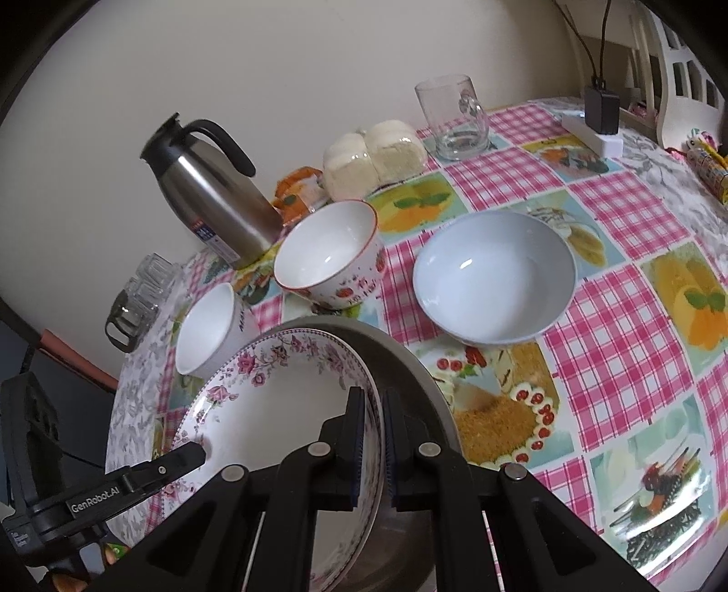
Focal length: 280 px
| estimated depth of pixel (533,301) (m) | 0.18 |
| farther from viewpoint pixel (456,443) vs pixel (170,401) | pixel (170,401) |
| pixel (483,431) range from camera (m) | 0.17 |
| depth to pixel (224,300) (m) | 0.32 |
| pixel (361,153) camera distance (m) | 0.32 |
